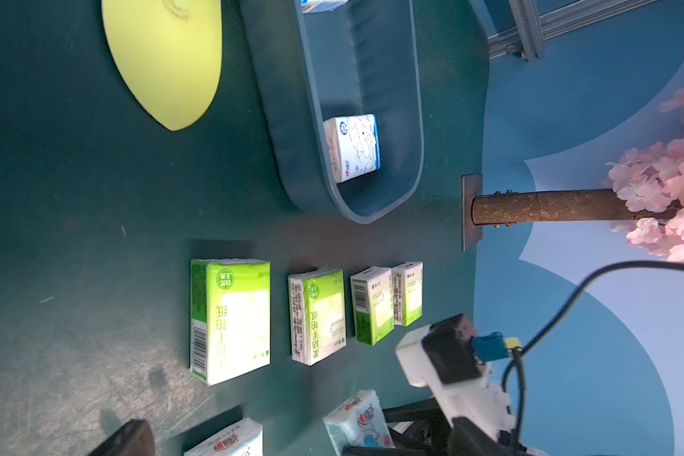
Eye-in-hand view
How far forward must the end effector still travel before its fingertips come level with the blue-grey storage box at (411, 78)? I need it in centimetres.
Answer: roughly 25.6 centimetres
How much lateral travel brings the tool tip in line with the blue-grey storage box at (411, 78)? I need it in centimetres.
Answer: right 10.5 centimetres
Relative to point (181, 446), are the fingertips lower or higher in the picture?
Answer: higher
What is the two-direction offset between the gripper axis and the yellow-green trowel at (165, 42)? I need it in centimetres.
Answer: left 8.1 centimetres and up 11.0 centimetres
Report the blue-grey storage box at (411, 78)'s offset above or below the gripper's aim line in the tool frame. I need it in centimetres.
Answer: up 9.5 centimetres
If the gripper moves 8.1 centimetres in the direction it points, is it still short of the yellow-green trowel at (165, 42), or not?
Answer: yes
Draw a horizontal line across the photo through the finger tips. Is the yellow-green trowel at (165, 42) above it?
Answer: yes
